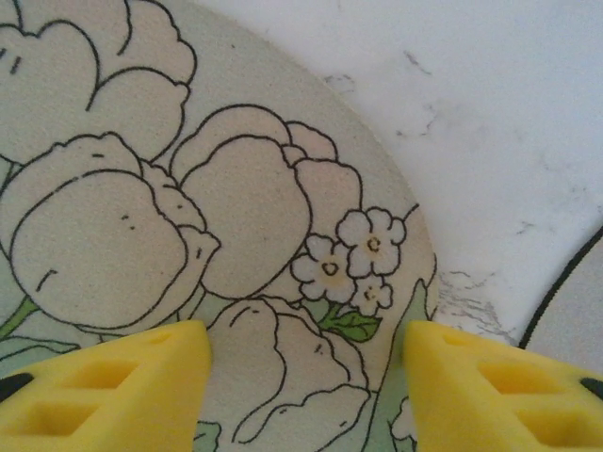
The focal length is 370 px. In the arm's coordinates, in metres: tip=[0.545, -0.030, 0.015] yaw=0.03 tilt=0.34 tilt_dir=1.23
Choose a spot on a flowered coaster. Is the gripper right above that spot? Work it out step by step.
Flowered coaster: at (189, 178)
Spot straight below the gripper: (303, 339)
Error right in the picture ~ -0.026 m
Error up in the picture ~ 0.041 m
Picture right, in the arm's axes = (cos(yaw), sin(yaw)) = (cos(0.03), sin(0.03)) = (1.000, 0.030)
Picture up, in the arm's axes = (-sin(yaw), cos(yaw)) = (-0.030, 1.000)
Move = error right * picture right + error up * picture up = -0.026 * (1.000, 0.030) + 0.041 * (-0.030, 1.000) = (-0.027, 0.040) m
Target = tip + move = (0.545, -0.030) + (-0.027, 0.040) = (0.518, 0.010) m
Length of the move = sqrt((-0.027)**2 + 0.040**2) = 0.048 m
Lined up (within 0.02 m)? 0.048 >= 0.02, so no
